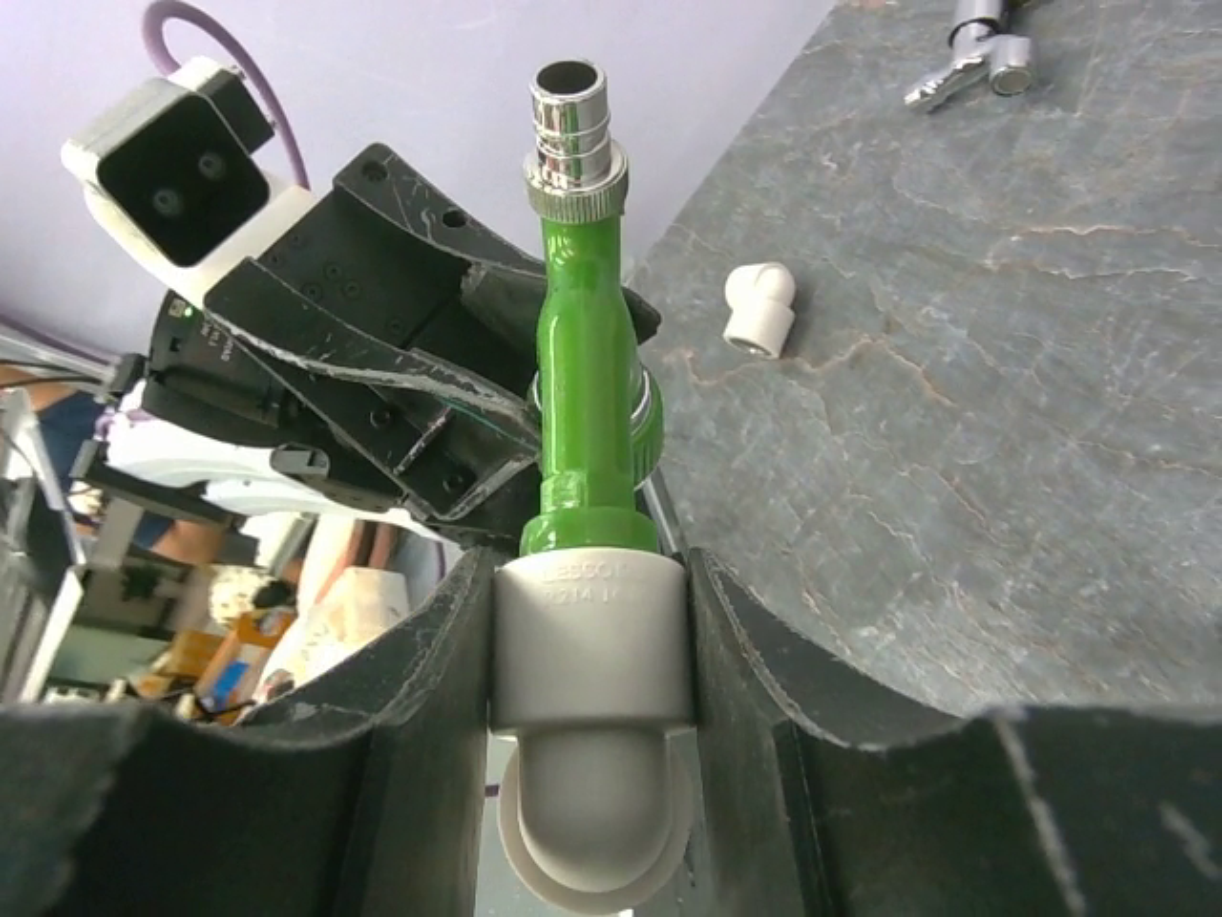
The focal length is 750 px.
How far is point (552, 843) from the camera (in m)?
0.117
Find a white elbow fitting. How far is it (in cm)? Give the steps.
Position in the image: (757, 287)
Opposite edges: (758, 353), (761, 264)
Span in pixels = √((761 - 758)² + (353 - 264)²) = 89 px
Physical span ≈ 5.8 cm
Distance from the camera = focal length × physical span / span in pixels = 750 × 5.8 / 89 = 48.9 cm
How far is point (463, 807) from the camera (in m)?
0.095
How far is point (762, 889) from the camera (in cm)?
7.4
